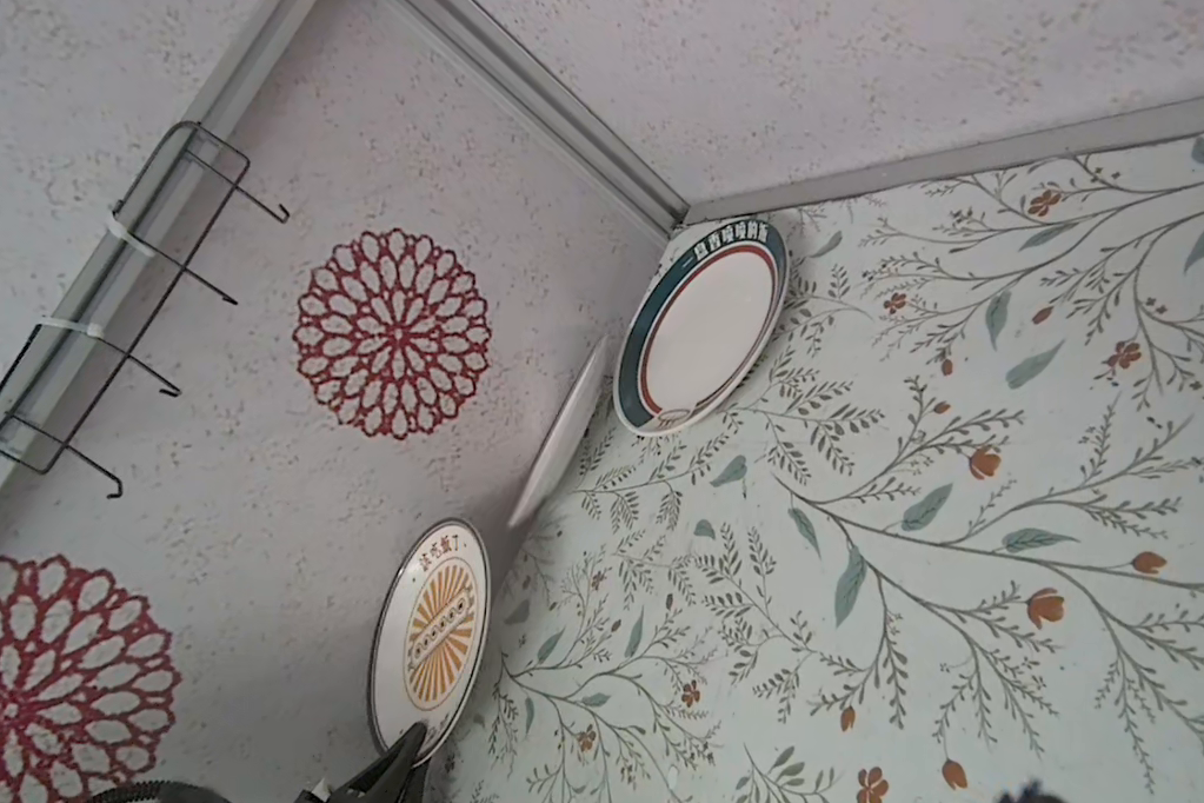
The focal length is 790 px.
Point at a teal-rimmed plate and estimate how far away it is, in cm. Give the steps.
Pixel: (707, 313)
Opposite edges: (647, 435), (755, 218)
Apparent size = √((755 − 647)² + (435 − 218)²) = 242 px
Physical size ≈ 18.1 cm
Depth = focal length × physical size / apparent size = 790 × 18.1 / 242 = 59.1 cm
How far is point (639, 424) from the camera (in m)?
0.604
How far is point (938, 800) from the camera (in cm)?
32.2
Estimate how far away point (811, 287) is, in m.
0.546
